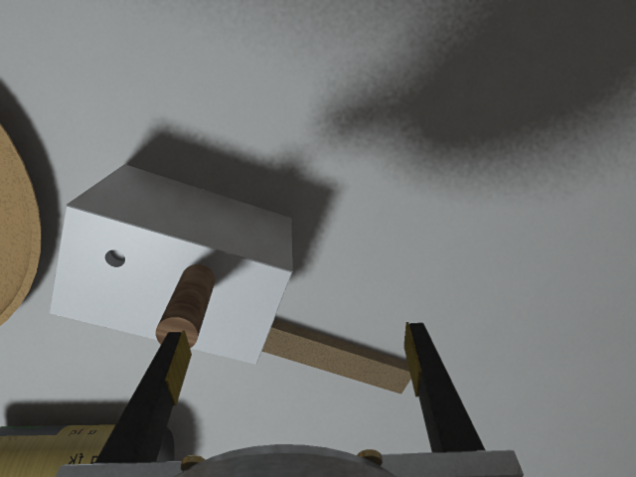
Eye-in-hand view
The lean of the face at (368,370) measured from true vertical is 90 degrees.
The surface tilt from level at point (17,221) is 24 degrees.
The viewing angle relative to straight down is 24 degrees.
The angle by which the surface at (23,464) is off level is 65 degrees.
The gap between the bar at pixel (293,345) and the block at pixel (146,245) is 1.8 cm.
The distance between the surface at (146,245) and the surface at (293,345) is 13.6 cm.
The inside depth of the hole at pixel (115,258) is 0.7 cm.
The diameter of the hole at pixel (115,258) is 0.9 cm.
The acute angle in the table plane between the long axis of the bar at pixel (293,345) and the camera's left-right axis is 24 degrees.
